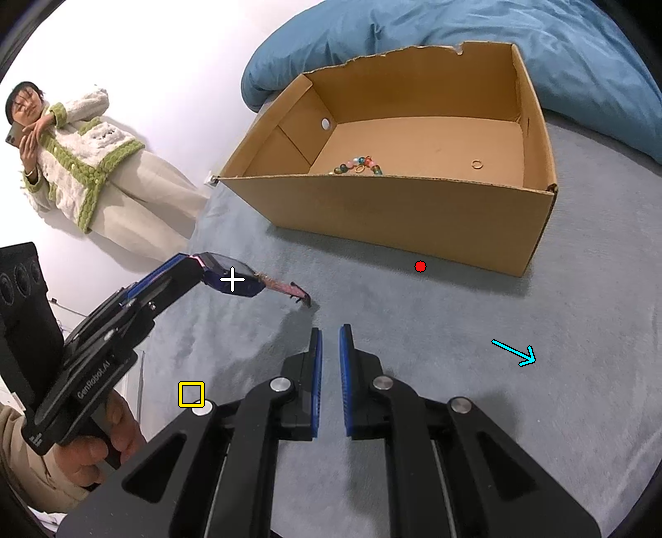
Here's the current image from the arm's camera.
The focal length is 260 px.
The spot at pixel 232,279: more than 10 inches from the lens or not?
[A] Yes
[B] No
B
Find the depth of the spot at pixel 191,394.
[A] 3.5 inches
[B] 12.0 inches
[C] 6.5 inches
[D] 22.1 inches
B
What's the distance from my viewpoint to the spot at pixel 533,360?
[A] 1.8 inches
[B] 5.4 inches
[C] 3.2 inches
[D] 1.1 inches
B
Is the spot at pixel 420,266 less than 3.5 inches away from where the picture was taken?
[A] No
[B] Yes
A
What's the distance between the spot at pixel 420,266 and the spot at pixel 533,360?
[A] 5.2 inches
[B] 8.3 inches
A
